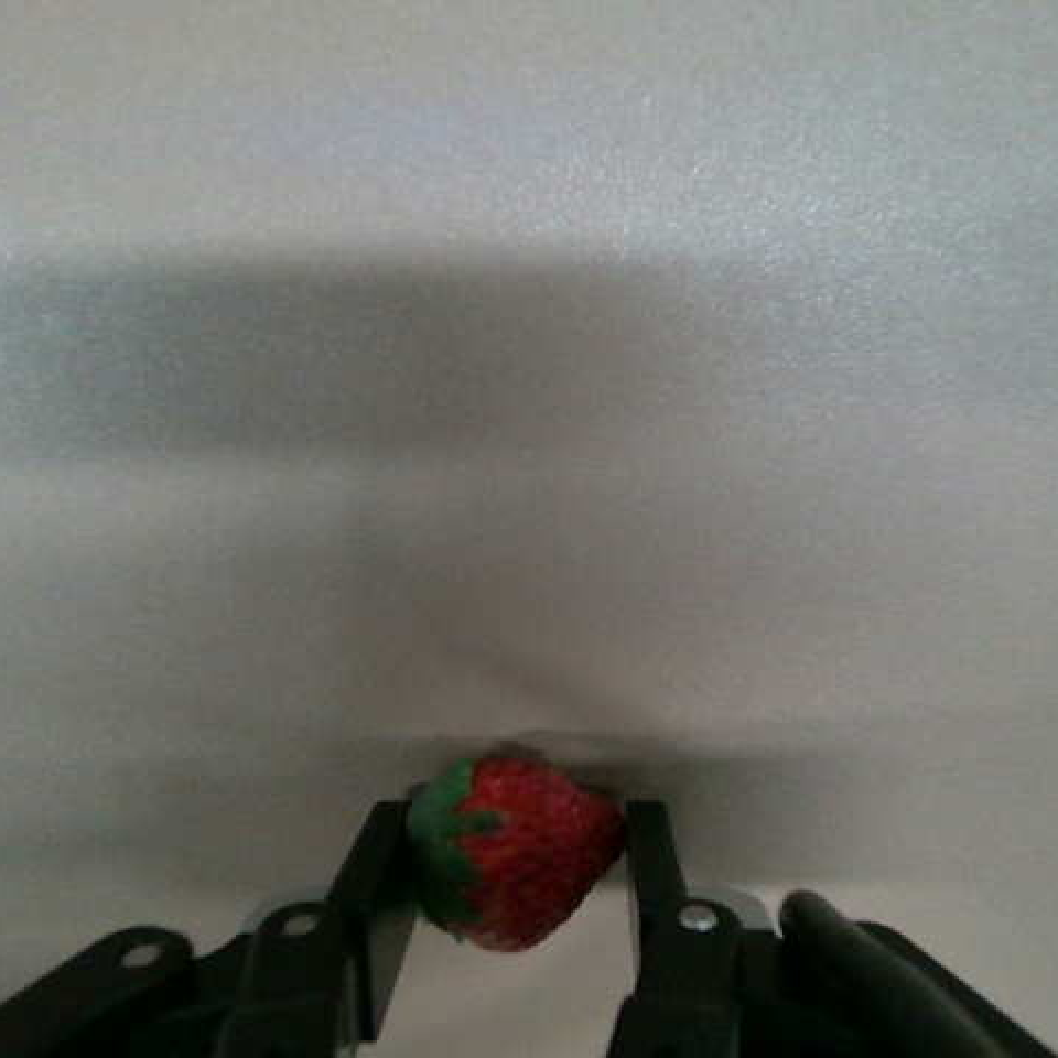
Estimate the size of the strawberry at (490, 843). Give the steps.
Real size ≈ 3.3 cm
Opposite edges: (416, 800), (583, 898)
Size in pixels = √((583 - 416)² + (898 - 800)²) = 194 px
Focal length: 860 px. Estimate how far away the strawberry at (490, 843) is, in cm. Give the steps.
Distance = focal length × real size / size in pixels = 860 × 3.3 / 194 = 14.6 cm
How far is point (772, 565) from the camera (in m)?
0.15
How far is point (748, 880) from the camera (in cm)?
16.2
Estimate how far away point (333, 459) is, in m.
0.14
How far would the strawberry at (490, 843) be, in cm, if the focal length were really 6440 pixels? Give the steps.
Distance = focal length × real size / size in pixels = 6440 × 3.3 / 194 = 109.5 cm
